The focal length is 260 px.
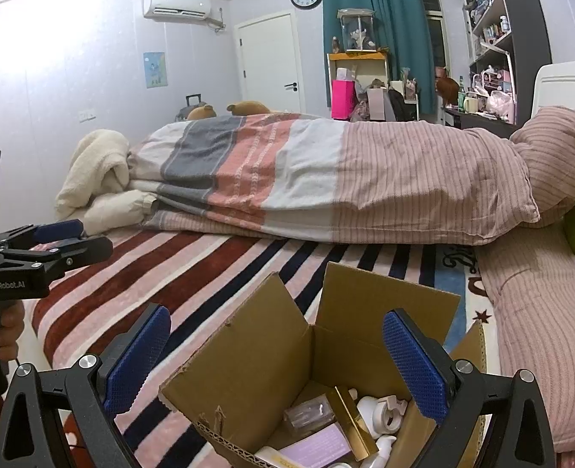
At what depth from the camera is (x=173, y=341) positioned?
363 mm

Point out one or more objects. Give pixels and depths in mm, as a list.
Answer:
- box (257, 353): 200 mm

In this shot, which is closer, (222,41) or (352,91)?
(352,91)

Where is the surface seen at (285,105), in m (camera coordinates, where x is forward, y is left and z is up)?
(3.076, 0.008, 1.642)

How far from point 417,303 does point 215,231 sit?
55.0cm

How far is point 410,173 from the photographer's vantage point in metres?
0.475

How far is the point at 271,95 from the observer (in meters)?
3.087

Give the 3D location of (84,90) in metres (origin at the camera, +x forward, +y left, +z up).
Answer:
(1.526, 1.766, 1.273)

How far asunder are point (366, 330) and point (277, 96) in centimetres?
339.6

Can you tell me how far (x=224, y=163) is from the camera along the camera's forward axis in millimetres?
673

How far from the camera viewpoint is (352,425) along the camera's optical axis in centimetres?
20.9

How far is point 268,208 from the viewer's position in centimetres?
58.9

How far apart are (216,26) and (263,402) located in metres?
3.775

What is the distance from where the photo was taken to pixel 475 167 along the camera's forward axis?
1.286ft

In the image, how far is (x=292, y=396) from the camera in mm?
259

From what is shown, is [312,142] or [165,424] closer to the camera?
[165,424]

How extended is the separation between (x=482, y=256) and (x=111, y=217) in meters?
0.979

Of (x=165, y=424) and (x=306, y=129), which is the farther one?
(x=306, y=129)
